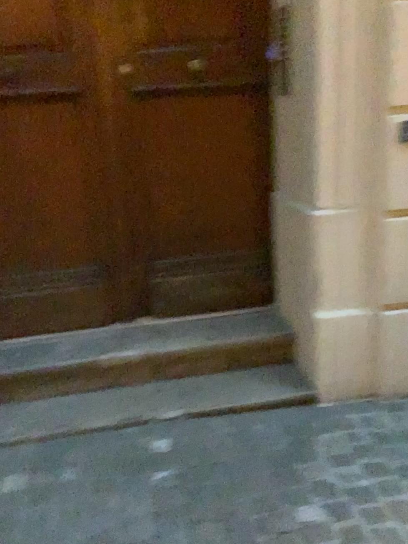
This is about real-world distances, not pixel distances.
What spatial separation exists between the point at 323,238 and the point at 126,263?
3.02 ft

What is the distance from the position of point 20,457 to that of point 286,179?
4.87 ft

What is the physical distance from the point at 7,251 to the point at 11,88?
2.18 ft

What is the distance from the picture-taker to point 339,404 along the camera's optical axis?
267cm

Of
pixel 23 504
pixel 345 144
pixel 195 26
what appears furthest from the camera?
pixel 195 26

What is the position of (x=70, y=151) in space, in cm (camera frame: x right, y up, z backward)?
(-55, 50, -278)

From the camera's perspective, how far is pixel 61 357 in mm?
2774

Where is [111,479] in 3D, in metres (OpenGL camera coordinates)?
(-0.31, -0.69, -2.22)

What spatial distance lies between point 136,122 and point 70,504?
60.3 inches

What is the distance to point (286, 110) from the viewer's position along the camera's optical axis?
8.98ft

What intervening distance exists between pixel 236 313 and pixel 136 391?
2.01 feet

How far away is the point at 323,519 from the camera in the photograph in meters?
2.00

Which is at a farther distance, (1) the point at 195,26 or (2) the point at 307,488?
(1) the point at 195,26

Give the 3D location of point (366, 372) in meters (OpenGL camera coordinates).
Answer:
(0.66, -0.41, -2.68)

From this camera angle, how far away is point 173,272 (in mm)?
3010

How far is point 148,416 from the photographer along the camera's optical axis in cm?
260

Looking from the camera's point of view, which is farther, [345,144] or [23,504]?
[345,144]

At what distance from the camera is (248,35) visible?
2.79 m

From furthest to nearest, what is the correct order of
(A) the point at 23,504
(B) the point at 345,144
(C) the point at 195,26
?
(C) the point at 195,26
(B) the point at 345,144
(A) the point at 23,504

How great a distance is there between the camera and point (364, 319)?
2.63 meters

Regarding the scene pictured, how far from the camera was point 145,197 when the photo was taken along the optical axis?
9.53 feet

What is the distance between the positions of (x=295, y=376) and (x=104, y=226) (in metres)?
1.04
